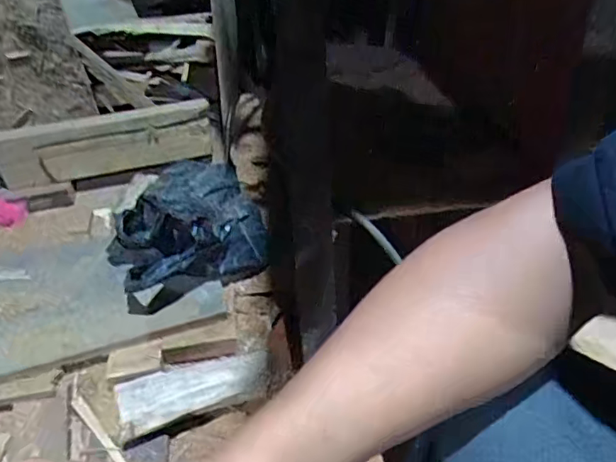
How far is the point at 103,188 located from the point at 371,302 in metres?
0.96

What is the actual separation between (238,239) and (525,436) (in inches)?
25.46

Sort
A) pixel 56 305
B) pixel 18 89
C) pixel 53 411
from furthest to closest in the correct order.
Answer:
pixel 18 89, pixel 56 305, pixel 53 411

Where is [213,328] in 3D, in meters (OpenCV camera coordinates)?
(-0.145, 0.150, 0.819)

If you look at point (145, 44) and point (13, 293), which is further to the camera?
point (145, 44)

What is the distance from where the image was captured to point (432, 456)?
0.959ft

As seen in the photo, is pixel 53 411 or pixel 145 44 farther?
pixel 145 44

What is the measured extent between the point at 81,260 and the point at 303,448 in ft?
2.59

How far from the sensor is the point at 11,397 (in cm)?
76.7

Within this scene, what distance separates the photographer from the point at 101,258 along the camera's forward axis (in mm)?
923

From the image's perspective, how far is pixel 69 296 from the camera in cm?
86.7

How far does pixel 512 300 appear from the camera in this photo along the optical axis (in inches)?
9.87

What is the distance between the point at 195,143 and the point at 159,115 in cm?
9.2

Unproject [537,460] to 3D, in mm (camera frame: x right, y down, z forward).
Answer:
(123, 123, 272)

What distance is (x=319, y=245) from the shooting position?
52.3 centimetres

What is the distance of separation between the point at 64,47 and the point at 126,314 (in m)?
0.55

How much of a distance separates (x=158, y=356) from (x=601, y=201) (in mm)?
684

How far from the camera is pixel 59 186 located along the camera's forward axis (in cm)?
109.9

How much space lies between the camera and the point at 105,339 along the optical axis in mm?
799

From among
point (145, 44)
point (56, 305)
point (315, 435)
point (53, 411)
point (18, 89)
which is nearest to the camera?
point (315, 435)

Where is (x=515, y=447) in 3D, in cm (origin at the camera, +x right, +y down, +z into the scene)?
(11.2, 11.7, 27.5)

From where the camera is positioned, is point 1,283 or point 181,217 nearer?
point 181,217

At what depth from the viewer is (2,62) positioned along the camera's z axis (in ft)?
3.26
